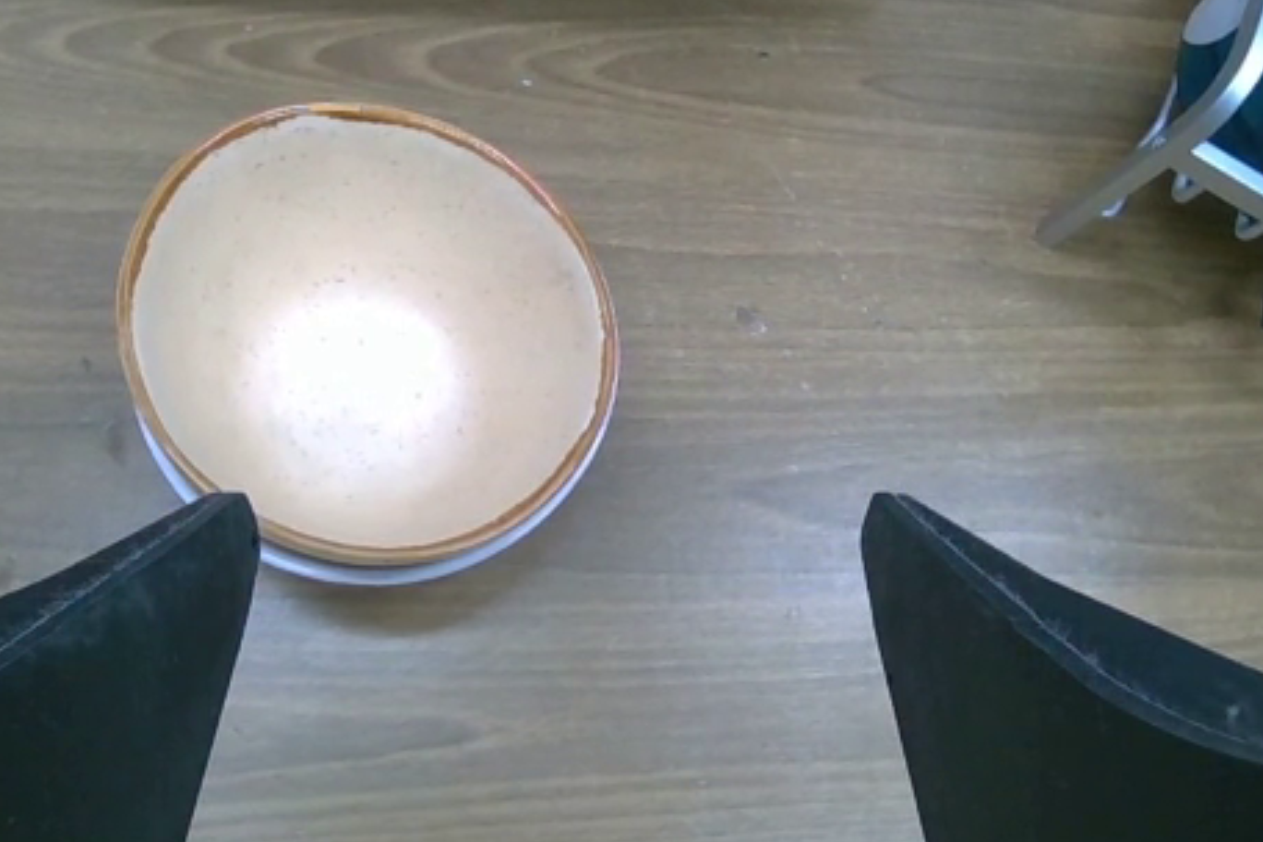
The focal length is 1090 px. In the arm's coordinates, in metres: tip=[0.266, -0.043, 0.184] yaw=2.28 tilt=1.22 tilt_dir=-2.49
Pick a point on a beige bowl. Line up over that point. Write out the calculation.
Beige bowl: pixel (369, 344)
Where the gripper would land: (484, 649)
Error right in the image ~ -0.035 m
Error up in the image ~ 0.079 m
Image right, in the arm's axes = (cos(yaw), sin(yaw)) = (cos(2.28), sin(2.28)) = (-0.651, 0.759)
Image up, in the arm's axes = (-sin(yaw), cos(yaw)) = (-0.759, -0.651)
Move = error right * image right + error up * image up = -0.035 * (-0.651, 0.759) + 0.079 * (-0.759, -0.651) = (-0.037, -0.078) m
Target = tip + move = (0.266, -0.043) + (-0.037, -0.078) = (0.229, -0.121) m
Distance to move = sqrt((-0.037)**2 + (-0.078)**2) = 0.086 m
Lined up before moving (within 0.02 m)? 0.086 >= 0.02, so no
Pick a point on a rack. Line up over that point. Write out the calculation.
Rack: pixel (1178, 142)
Where the gripper would land: (484, 649)
Error right in the image ~ 0.190 m
Error up in the image ~ 0.139 m
Image right, in the arm's axes = (cos(yaw), sin(yaw)) = (cos(2.28), sin(2.28)) = (-0.651, 0.759)
Image up, in the arm's axes = (-sin(yaw), cos(yaw)) = (-0.759, -0.651)
Move = error right * image right + error up * image up = 0.190 * (-0.651, 0.759) + 0.139 * (-0.759, -0.651) = (-0.229, 0.054) m
Target = tip + move = (0.266, -0.043) + (-0.229, 0.054) = (0.037, 0.011) m
Distance to move = sqrt((-0.229)**2 + 0.054**2) = 0.235 m
Lined up before moving (within 0.02 m)? 0.235 >= 0.02, so no
